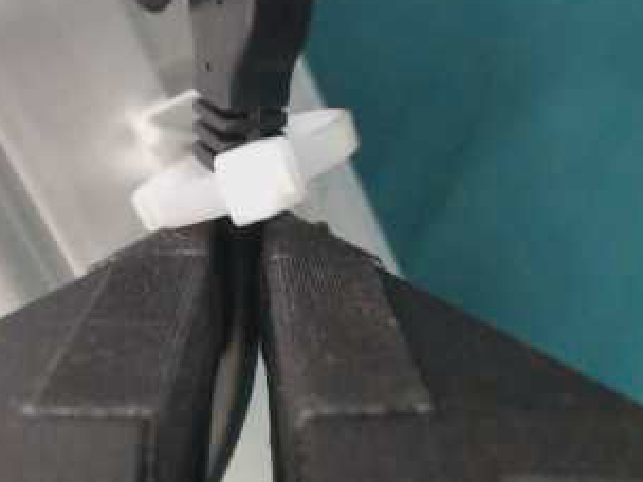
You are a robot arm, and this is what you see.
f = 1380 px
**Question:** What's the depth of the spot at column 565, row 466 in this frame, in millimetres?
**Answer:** 82

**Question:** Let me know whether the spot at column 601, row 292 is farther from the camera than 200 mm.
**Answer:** yes

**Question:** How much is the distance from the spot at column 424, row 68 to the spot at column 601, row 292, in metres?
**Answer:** 0.054

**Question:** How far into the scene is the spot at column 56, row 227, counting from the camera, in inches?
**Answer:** 7.3

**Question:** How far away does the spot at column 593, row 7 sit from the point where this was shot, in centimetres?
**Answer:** 22.6

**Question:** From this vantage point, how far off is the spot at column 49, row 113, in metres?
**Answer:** 0.180

